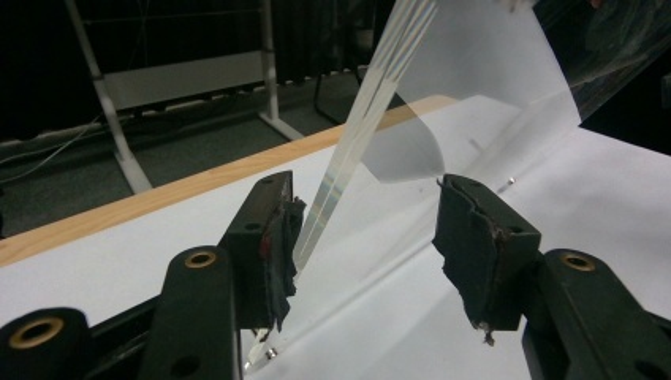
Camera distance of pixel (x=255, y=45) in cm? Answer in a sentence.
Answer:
It's 197.7 cm away.
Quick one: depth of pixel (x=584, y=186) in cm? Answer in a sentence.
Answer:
Its depth is about 39.6 cm.
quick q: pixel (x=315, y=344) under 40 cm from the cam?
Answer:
yes
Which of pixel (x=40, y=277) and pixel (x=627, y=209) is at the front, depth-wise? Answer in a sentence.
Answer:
Pixel (x=40, y=277) is closest.
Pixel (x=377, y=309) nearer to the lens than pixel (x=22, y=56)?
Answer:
yes
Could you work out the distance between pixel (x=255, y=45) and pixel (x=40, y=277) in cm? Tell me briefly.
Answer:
Around 195.4 cm.
